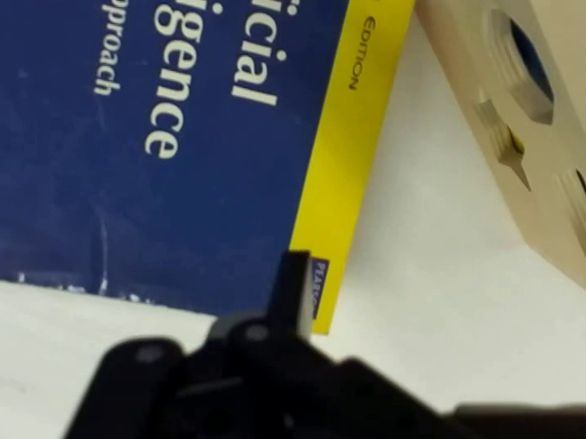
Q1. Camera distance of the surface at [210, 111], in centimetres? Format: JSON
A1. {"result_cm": 23.0}

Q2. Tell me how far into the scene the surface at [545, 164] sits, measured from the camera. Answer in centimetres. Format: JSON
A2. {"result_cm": 18.8}

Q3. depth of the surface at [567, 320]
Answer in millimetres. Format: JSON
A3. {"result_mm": 275}

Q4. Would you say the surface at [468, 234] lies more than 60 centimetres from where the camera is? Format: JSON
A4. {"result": false}

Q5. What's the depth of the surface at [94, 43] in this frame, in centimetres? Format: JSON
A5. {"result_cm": 22.3}

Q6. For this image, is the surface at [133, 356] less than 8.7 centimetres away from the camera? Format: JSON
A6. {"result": false}

